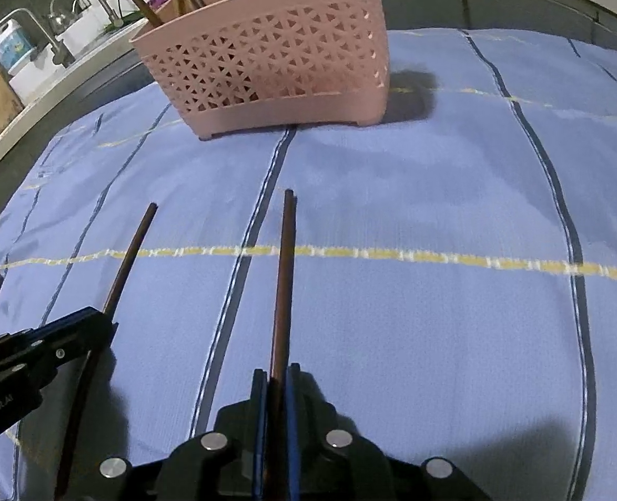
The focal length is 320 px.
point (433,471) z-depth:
6.1 cm
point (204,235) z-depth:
17.9 cm
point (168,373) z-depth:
13.6 cm
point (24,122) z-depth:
47.5 cm
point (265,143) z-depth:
21.3 cm
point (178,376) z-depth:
13.4 cm
